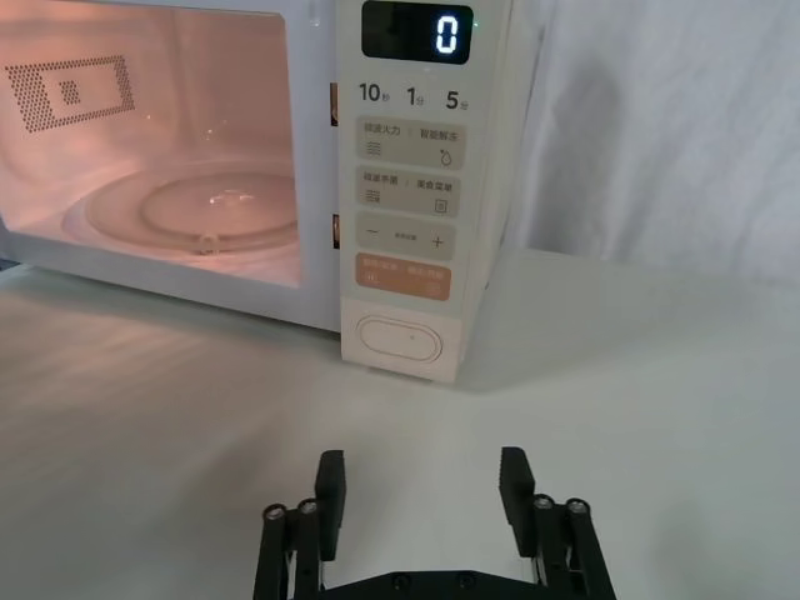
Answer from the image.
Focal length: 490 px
[request] What's the distance from my viewpoint to the orange rectangular button?
[reply] In this image, the depth of the orange rectangular button is roughly 29.5cm.
[request] What's the distance from my viewpoint to the display?
[reply] In this image, the depth of the display is roughly 22.5cm.
[request] How long is the orange rectangular button in reality?
[reply] From one end to the other, the orange rectangular button is roughly 5.8cm.
